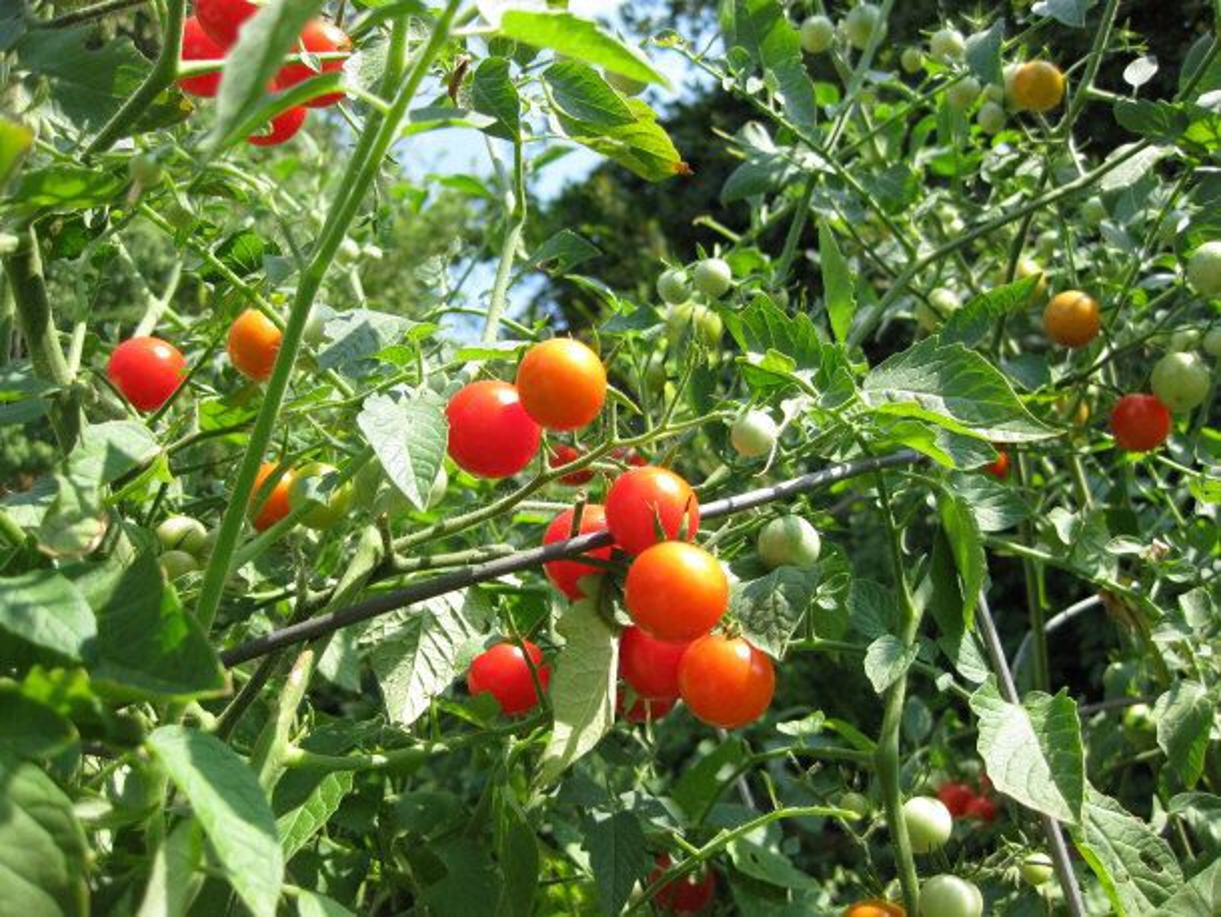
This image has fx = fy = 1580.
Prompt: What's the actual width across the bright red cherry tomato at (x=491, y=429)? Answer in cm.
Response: 2.5 cm.

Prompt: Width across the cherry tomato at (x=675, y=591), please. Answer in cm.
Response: 2.5 cm.

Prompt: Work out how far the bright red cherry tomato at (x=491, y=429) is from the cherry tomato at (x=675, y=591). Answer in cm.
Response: 6.5 cm.

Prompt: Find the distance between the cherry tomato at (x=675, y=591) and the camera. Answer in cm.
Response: 37.7 cm.

